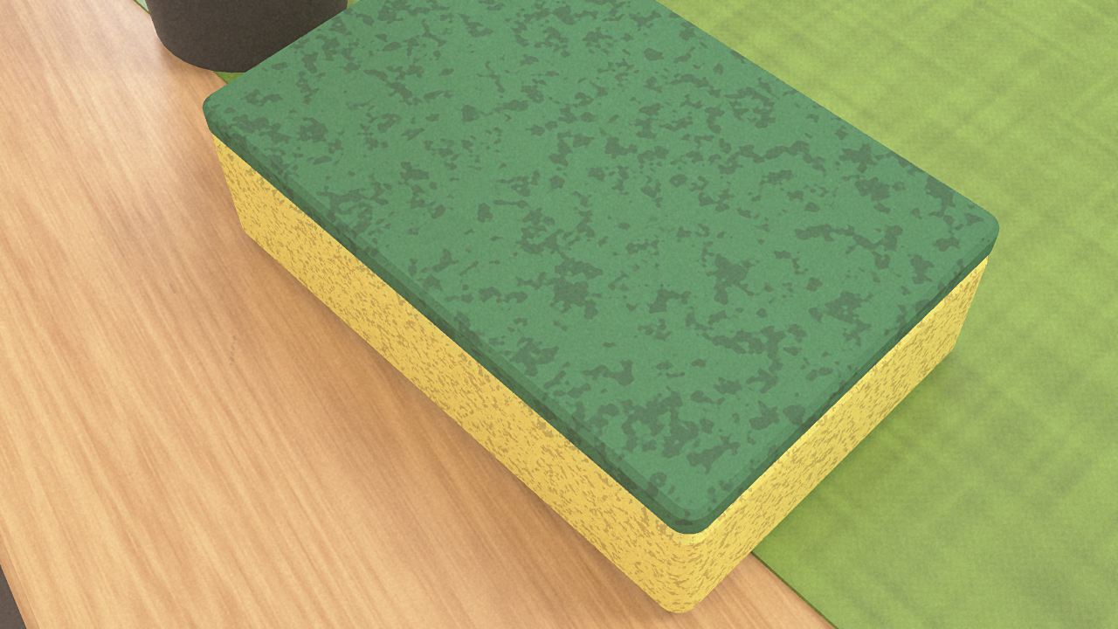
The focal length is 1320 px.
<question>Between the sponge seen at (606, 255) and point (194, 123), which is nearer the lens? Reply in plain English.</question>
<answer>The sponge seen at (606, 255) is nearer.</answer>
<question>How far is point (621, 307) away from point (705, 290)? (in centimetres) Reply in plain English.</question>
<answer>Roughly 1.2 centimeters in a straight line.</answer>
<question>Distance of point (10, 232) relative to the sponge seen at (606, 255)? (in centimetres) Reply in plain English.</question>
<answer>Roughly 11.7 centimeters in a straight line.</answer>
